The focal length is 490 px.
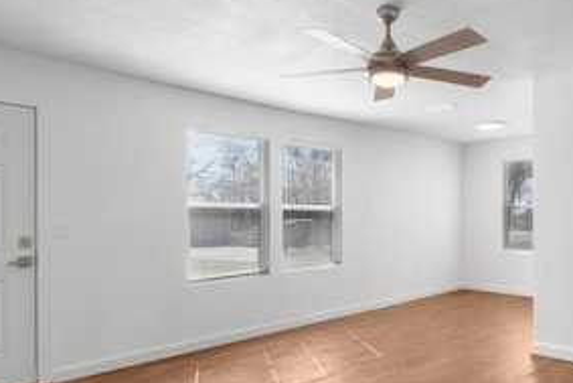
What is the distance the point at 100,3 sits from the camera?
323 cm

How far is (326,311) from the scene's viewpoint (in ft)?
19.5

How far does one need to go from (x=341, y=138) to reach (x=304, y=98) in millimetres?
1226

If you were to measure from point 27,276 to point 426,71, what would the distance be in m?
3.32

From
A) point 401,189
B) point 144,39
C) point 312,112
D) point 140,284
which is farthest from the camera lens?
point 401,189

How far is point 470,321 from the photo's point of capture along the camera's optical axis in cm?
547

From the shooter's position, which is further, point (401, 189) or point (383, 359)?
point (401, 189)

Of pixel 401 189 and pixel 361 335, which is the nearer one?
pixel 361 335

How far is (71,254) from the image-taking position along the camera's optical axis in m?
4.37

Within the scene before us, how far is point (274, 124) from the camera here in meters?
5.60

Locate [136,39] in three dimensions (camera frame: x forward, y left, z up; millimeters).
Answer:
(3782, 954, 1024)

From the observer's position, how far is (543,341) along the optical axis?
391cm

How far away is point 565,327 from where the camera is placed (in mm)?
3759

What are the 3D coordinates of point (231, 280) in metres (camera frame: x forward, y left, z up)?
(5.19, 0.48, -0.93)

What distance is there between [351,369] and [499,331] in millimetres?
2007

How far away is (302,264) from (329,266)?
34 cm

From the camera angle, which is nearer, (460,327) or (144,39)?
(144,39)

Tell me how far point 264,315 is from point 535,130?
336 cm

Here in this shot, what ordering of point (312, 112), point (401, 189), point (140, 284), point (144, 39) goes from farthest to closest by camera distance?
point (401, 189), point (312, 112), point (140, 284), point (144, 39)

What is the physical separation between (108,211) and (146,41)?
60.0 inches

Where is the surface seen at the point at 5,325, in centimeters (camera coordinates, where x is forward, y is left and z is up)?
(407, 196, -100)

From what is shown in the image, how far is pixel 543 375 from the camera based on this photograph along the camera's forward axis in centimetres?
344

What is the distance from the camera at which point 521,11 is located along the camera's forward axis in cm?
281
